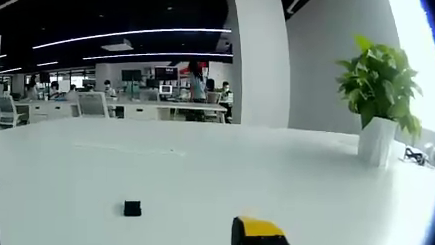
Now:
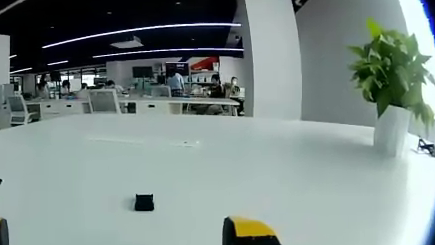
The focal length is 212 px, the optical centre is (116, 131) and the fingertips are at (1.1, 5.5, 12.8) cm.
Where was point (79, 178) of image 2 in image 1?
[70, 184]
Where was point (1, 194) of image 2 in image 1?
out of view
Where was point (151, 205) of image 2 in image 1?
[138, 211]
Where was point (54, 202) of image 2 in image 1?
[47, 207]
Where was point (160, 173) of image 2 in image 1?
[149, 180]
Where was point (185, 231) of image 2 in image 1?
[172, 236]
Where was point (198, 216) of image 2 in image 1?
[188, 222]
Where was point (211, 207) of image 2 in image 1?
[200, 214]
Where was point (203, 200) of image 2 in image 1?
[189, 207]
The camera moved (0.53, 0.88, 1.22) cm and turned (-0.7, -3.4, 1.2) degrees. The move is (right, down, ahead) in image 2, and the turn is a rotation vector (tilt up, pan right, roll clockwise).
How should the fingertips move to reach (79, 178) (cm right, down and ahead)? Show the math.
Same point in image 1: (70, 184)
Lens distortion: small
With the camera's turn undone = (70, 184) rotated by (0.7, 3.4, -1.2) degrees = (84, 182)
Shift in x = 84 - 79 = 5 px, too small to triangulate
Depth ≈ 32.6 cm
Right of the camera ≈ -5.9 cm
Down from the camera ≈ 7.4 cm
From the fingertips = (right, down, depth) - fingertips = (-5.9, 7.4, 32.6) - (1.1, 5.5, 12.8) = (-7.0, 1.9, 19.8) cm
Between the fingers? no
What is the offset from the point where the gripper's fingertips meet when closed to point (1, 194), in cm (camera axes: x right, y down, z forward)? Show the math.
Same point in image 1: out of view, so can't triangulate
Depth ≈ 25.4 cm
Right of the camera ≈ -16.1 cm
Down from the camera ≈ 8.8 cm
From the fingertips = (right, down, depth) - fingertips = (-16.1, 8.8, 25.4) - (1.1, 5.5, 12.8) = (-17.2, 3.3, 12.6) cm
Between the fingers? no
